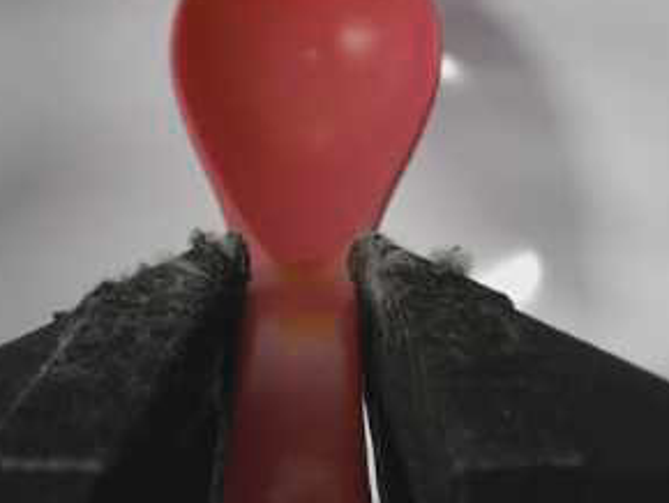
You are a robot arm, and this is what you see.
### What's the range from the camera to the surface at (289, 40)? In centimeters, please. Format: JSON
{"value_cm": 20.2}

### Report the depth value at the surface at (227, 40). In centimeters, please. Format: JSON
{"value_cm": 20.0}

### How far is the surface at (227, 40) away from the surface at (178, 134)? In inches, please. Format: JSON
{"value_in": 2.1}

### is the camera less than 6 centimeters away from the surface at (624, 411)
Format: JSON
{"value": false}

